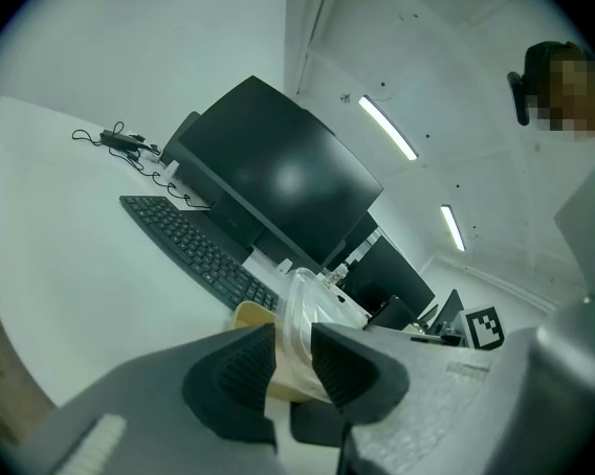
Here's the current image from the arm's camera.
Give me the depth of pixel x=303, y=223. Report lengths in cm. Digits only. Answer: 40.2
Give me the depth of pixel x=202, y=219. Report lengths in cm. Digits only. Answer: 40.0
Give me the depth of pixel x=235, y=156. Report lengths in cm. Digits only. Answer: 36.1
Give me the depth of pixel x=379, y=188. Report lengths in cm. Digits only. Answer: 43.2
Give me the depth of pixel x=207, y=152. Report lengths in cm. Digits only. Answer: 34.8
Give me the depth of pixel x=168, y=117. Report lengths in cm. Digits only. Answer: 81.8
